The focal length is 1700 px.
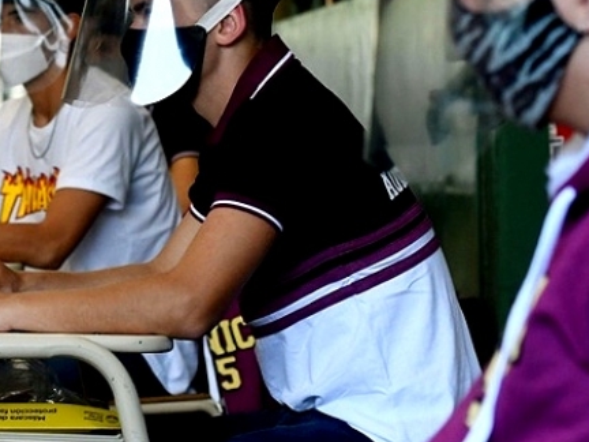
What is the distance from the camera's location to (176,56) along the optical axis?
10.1 feet

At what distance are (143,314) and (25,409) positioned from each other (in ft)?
1.59

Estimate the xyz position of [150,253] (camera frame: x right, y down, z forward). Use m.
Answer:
(-0.35, 0.08, 4.15)

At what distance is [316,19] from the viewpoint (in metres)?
7.68

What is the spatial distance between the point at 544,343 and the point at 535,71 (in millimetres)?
264

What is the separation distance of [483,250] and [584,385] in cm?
401

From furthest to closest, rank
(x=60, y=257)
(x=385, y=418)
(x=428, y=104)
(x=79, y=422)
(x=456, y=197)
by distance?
1. (x=456, y=197)
2. (x=60, y=257)
3. (x=79, y=422)
4. (x=385, y=418)
5. (x=428, y=104)

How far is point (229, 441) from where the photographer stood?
2.58 m

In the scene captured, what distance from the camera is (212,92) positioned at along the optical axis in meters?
3.07

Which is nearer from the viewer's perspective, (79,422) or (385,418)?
(385,418)

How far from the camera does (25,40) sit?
4494 millimetres

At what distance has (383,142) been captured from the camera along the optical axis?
74.2 inches

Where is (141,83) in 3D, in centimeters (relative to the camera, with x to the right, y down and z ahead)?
(-29, -26, 319)

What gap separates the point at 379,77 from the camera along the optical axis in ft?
6.16

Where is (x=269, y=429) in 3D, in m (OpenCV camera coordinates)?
(-0.04, 0.32, 2.60)

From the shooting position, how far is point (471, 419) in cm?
160

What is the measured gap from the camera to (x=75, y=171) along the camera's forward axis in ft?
12.9

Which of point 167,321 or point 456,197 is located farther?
point 456,197

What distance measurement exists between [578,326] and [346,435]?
1.20 metres

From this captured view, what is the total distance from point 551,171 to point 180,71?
1556 mm

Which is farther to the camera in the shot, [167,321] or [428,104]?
[167,321]

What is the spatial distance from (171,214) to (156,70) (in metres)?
1.10

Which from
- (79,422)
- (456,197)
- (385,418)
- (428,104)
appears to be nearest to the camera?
(428,104)
